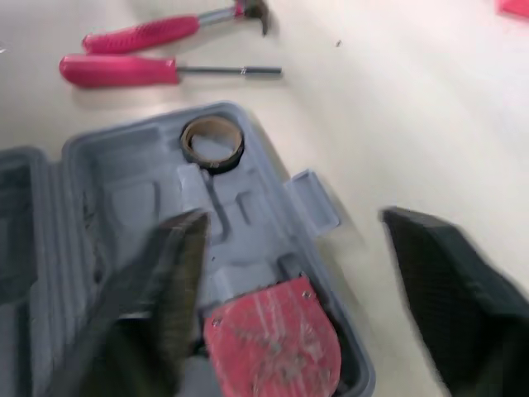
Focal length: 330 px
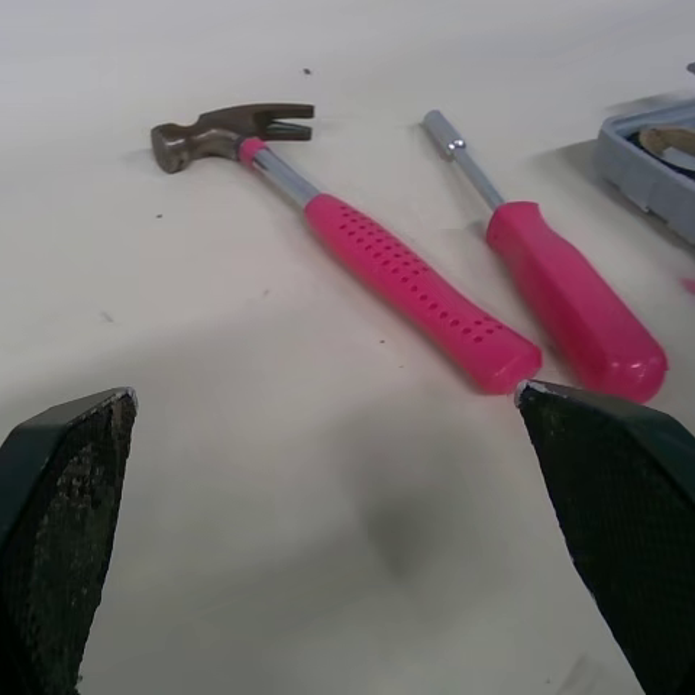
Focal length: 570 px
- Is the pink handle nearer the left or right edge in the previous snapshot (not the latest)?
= left
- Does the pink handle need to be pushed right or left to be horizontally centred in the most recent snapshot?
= left
